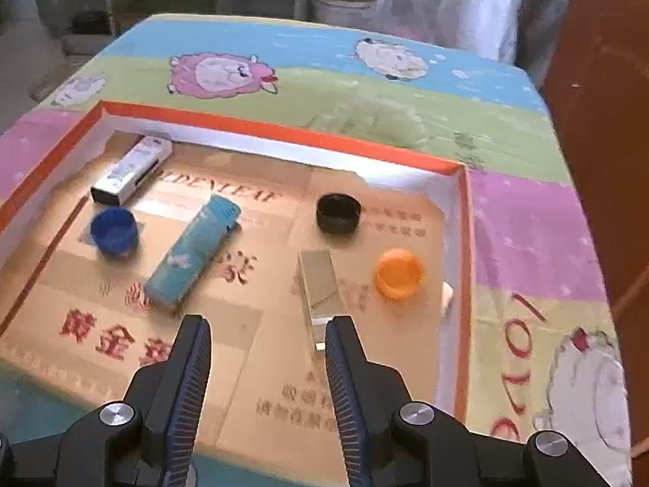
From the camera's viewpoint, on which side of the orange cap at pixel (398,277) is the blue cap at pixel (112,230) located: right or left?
left
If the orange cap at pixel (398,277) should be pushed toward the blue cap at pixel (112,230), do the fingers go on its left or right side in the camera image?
right
